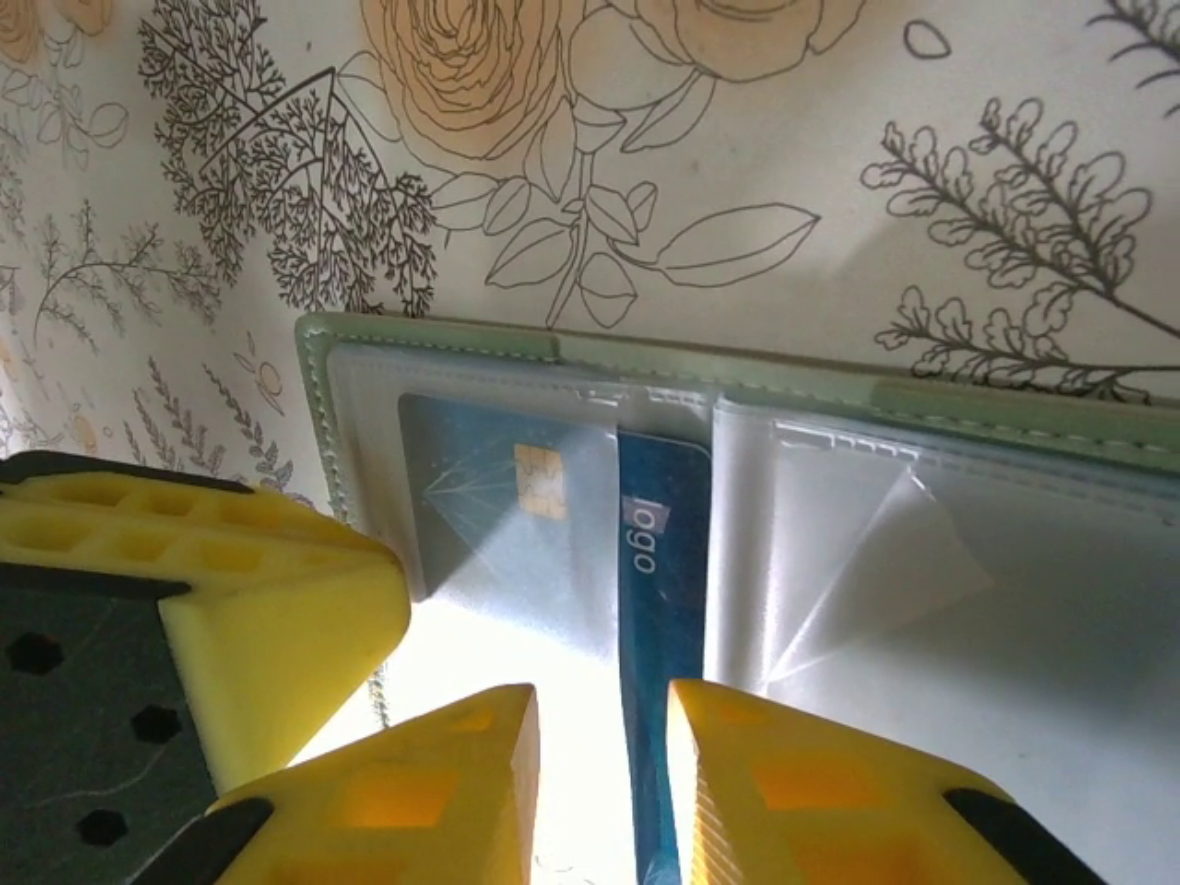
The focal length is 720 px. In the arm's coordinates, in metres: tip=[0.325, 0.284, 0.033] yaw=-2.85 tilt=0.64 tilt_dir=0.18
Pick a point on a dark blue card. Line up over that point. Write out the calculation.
Dark blue card: at (662, 554)
Going straight down, the gripper lands at: (651, 668)
Gap right in the picture ≈ 0.000 m
Gap up in the picture ≈ 0.018 m
Picture right, in the arm's axes = (cos(yaw), sin(yaw)) = (cos(-2.85), sin(-2.85)) = (-0.958, -0.287)
Picture up, in the arm's axes = (-sin(yaw), cos(yaw)) = (0.287, -0.958)
Move = gap right · picture right + gap up · picture up = 0.000 · (-0.958, -0.287) + 0.018 · (0.287, -0.958) = (0.005, -0.017) m
Goal = tip + move = (0.325, 0.284) + (0.005, -0.017) = (0.330, 0.267) m
Length of the move = √(0.005² + (-0.017)²) = 0.018 m
Lined up to begin with (within 0.02 m)? 0.018 < 0.02, so yes
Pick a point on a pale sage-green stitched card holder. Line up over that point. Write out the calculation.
Pale sage-green stitched card holder: at (554, 345)
Going straight down, the gripper lands at: (651, 668)
Gap right in the picture ≈ -0.022 m
Gap up in the picture ≈ 0.042 m
Picture right, in the arm's axes = (cos(yaw), sin(yaw)) = (cos(-2.85), sin(-2.85)) = (-0.958, -0.287)
Picture up, in the arm's axes = (-sin(yaw), cos(yaw)) = (0.287, -0.958)
Move = gap right · picture right + gap up · picture up = -0.022 · (-0.958, -0.287) + 0.042 · (0.287, -0.958) = (0.033, -0.034) m
Goal = tip + move = (0.325, 0.284) + (0.033, -0.034) = (0.358, 0.250) m
Length of the move = √(0.033² + (-0.034)²) = 0.047 m
Lined up to begin with (within 0.02 m)? 0.047 ≥ 0.02, so no
